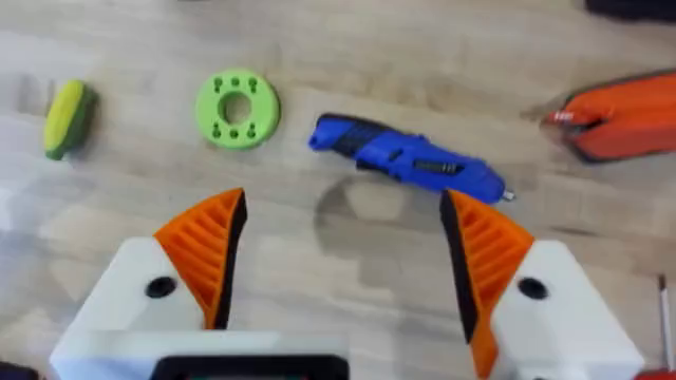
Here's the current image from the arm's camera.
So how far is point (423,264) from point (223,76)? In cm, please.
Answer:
approx 29.7 centimetres
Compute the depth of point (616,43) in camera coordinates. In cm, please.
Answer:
Close to 41.6 centimetres.
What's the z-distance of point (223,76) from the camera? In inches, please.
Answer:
It's 16.4 inches away.
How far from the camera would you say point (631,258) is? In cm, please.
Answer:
40.9 centimetres from the camera.
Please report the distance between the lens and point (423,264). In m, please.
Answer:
That's 0.421 metres.
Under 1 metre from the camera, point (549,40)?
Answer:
Yes.
